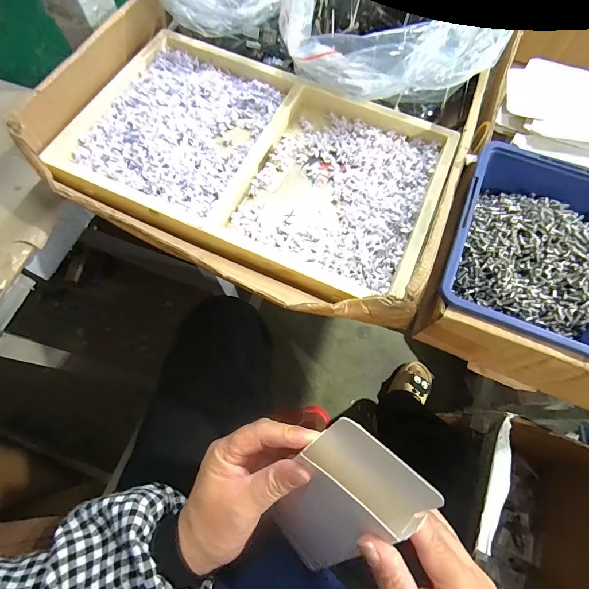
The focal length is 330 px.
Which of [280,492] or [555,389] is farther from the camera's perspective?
[555,389]

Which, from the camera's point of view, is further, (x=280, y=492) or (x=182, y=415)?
(x=182, y=415)

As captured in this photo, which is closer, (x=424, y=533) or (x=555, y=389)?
(x=424, y=533)

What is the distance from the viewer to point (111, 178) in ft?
0.924

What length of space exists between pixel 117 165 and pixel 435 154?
291 millimetres

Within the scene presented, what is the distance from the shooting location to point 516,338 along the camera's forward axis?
208mm

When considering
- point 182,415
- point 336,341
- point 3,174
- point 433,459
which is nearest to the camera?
point 3,174

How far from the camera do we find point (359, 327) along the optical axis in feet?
3.370

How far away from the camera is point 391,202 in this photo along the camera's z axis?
11.08 inches

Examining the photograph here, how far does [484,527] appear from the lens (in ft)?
1.756

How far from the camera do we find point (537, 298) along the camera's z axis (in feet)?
0.731

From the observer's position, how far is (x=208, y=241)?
26.7 cm

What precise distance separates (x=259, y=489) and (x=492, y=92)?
1.204ft

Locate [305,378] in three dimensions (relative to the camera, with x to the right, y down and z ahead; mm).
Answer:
(31, 247, 960)

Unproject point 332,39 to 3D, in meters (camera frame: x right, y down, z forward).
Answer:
(0.033, -0.219, 0.280)

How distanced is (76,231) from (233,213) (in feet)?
0.609

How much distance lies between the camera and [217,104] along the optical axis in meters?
0.315

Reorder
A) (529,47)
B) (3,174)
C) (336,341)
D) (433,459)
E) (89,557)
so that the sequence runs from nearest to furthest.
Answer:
1. (89,557)
2. (3,174)
3. (529,47)
4. (433,459)
5. (336,341)

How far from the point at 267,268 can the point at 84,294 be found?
3.219ft

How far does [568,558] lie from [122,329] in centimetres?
122.8

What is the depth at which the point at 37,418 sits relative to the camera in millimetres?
853

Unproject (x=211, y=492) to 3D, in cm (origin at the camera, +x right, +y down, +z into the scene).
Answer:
(-5.6, 13.3, 21.8)

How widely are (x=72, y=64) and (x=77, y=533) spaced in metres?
0.365
